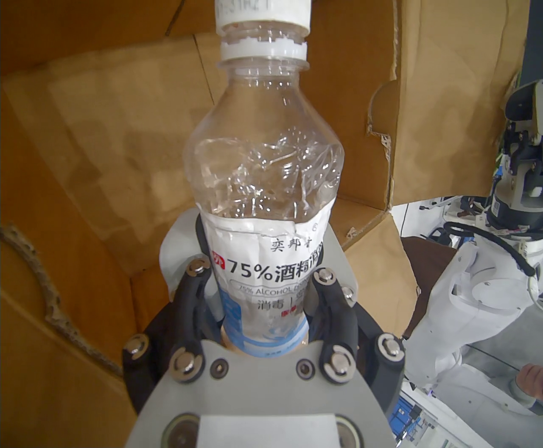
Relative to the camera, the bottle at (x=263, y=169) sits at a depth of 0.066 meters.
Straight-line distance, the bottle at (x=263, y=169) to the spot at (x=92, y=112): 0.214 meters.
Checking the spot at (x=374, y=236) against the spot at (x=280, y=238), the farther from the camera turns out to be the spot at (x=374, y=236).
